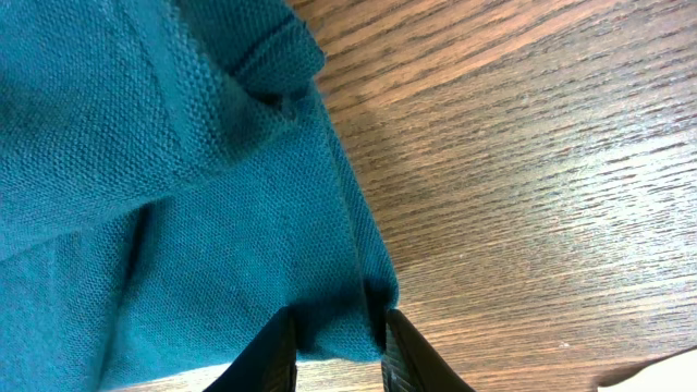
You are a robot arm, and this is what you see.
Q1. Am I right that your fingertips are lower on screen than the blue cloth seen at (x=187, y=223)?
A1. Yes.

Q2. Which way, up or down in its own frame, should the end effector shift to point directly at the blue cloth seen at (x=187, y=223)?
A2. You'd move up.

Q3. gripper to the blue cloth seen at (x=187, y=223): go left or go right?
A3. I'm going with left.

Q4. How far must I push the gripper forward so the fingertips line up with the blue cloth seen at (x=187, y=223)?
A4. Looks like 15 millimeters.

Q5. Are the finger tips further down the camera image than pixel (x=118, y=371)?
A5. No.

